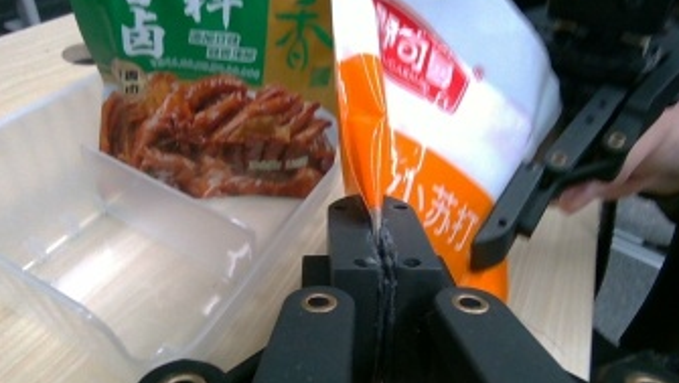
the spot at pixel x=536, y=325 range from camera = 11.9in.
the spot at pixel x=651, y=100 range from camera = 7.2in.
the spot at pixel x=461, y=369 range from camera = 2.4in.
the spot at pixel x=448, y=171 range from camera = 6.5in.
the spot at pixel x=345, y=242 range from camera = 3.5in.
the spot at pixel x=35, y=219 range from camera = 10.2in.
